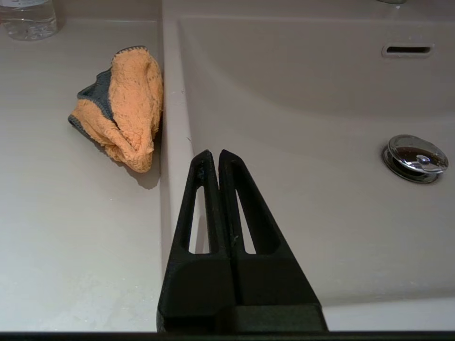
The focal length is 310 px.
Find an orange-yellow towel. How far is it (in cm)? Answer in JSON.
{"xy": [122, 107], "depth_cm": 22.1}
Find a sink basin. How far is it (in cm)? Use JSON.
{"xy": [311, 104], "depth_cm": 38.3}
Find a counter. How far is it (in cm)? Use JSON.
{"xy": [3, 189], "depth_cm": 24.3}
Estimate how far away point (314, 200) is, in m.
0.282
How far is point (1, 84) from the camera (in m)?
0.340
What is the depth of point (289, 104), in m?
0.384
